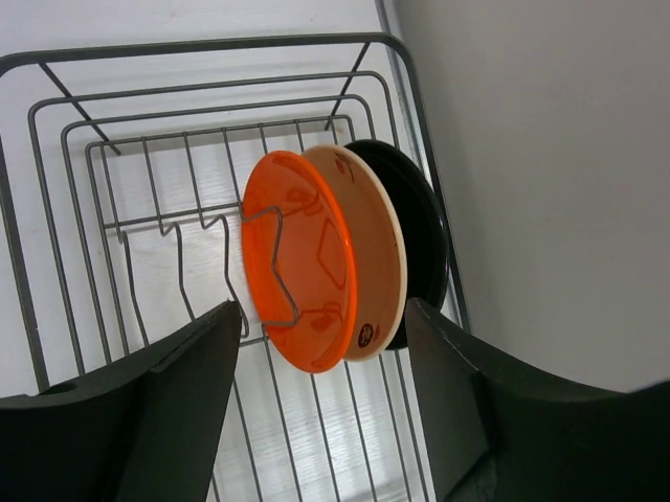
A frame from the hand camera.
Tell me the distance from the camera to the surface at column 483, row 386. [millimeters] Tell me briefly.
Approximately 72 mm.
Looking at this photo, would you say the surface at column 644, row 140 is nearer to the camera than the surface at column 278, row 469? Answer yes or no.
Yes.
How far back from the lens is the surface at column 419, row 347 in millimeters? Answer in a sentence.
That's 122 mm.
How far does the camera sit from the surface at column 432, row 261 in millimeters? Tell me briefly.
Close to 246 mm.
Can you tell me whether the surface at column 139, row 449 or the surface at column 573, row 92 is closer to the camera? Answer in a sentence.
The surface at column 139, row 449 is the nearer one.
